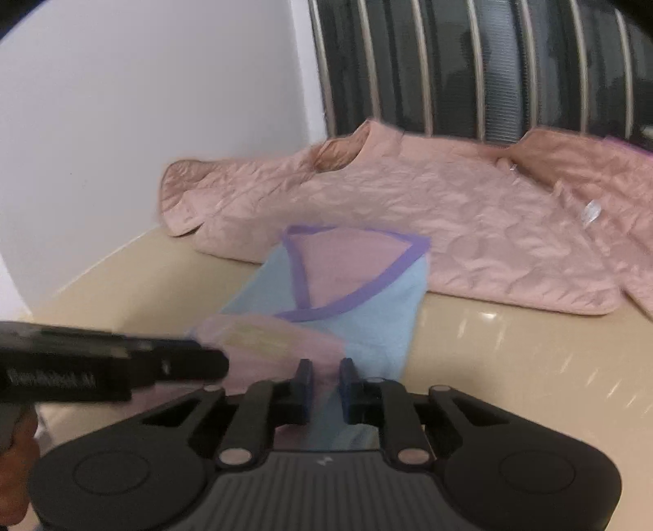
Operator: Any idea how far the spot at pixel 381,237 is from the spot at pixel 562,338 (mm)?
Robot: About 203 millimetres
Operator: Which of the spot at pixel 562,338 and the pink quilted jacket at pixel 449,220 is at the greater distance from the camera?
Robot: The pink quilted jacket at pixel 449,220
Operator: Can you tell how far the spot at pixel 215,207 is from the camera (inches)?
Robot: About 19.5 inches
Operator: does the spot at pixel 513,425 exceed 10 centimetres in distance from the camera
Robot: No
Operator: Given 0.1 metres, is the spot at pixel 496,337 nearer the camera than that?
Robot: No
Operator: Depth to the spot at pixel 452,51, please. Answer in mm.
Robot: About 500 millimetres
